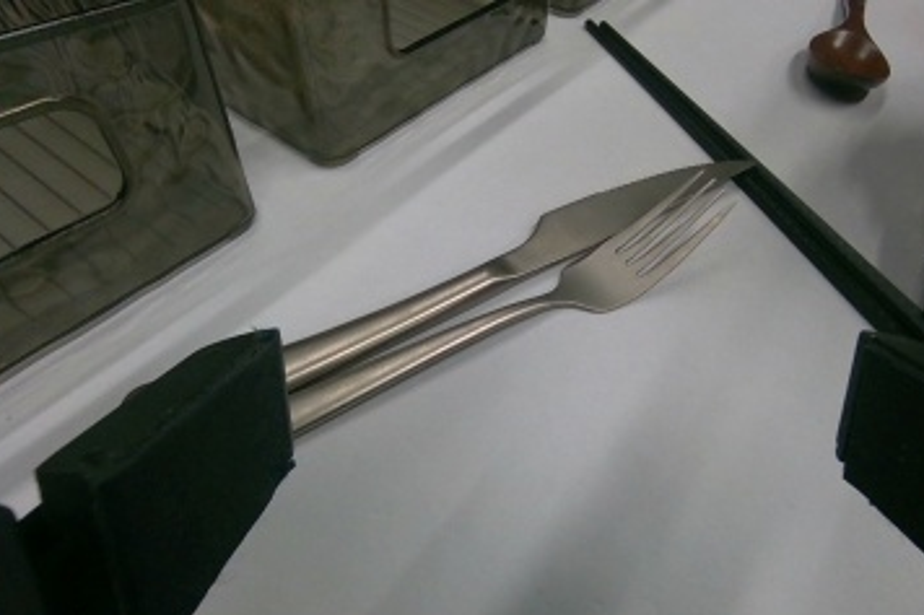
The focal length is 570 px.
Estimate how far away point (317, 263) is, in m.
0.185
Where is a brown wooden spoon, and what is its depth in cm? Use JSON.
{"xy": [847, 63], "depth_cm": 27.0}
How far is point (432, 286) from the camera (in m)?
0.184
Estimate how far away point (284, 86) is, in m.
0.193
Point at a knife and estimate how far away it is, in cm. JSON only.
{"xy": [580, 224], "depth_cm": 20.2}
